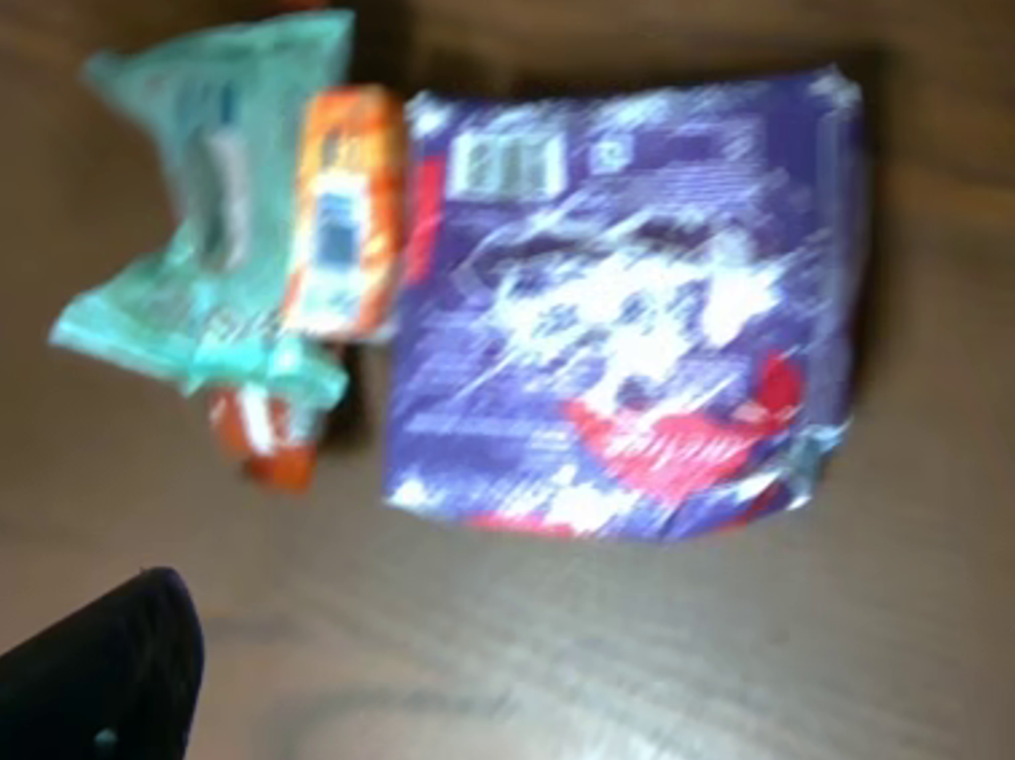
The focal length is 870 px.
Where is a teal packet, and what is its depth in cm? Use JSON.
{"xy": [178, 320], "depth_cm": 26.2}
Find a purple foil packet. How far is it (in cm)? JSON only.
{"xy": [621, 350], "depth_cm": 21.6}
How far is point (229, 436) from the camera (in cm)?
30.2
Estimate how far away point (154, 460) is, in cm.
33.5
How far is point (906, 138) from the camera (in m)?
0.265
